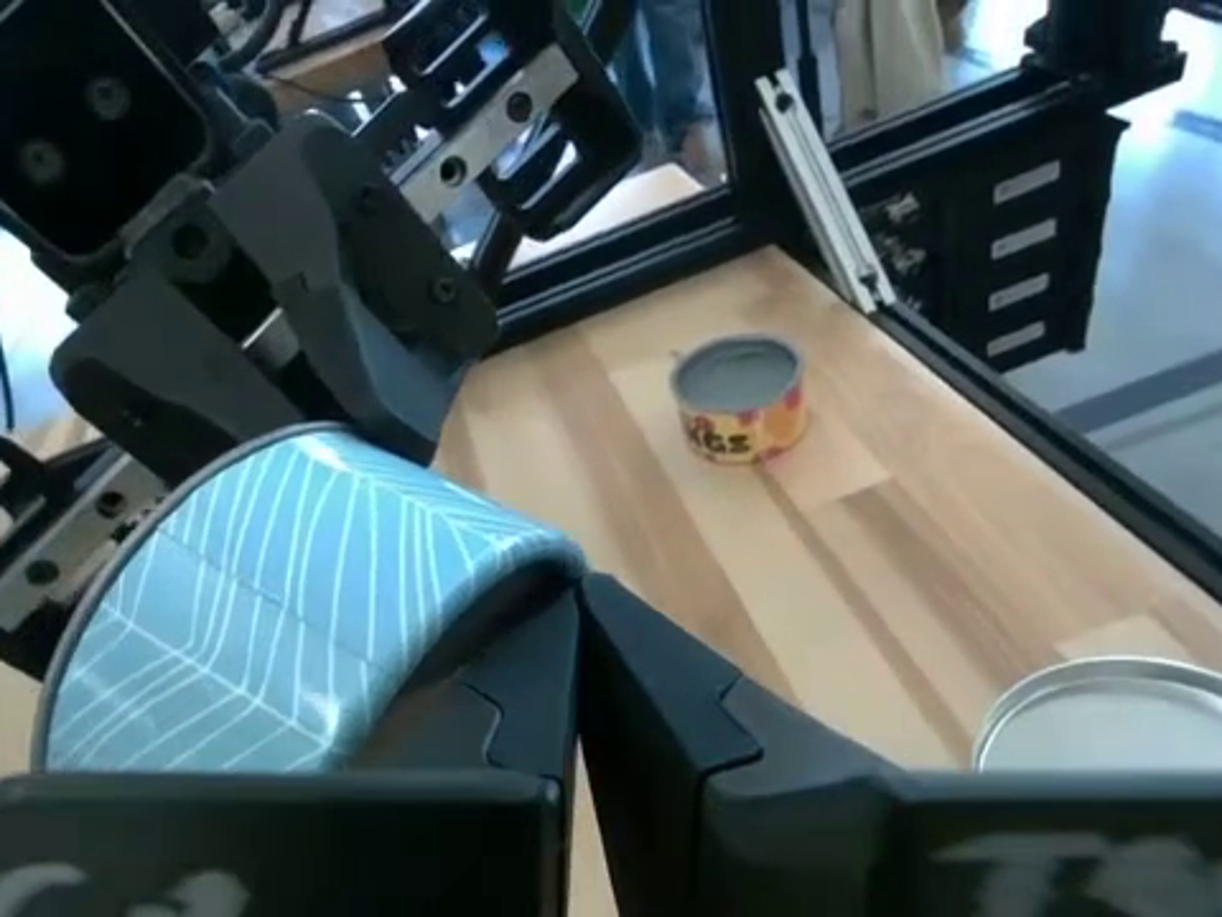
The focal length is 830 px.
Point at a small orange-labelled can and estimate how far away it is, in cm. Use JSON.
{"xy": [739, 378], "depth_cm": 40.0}
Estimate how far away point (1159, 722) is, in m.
0.173
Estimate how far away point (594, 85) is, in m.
0.192
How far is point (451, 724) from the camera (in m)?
0.066
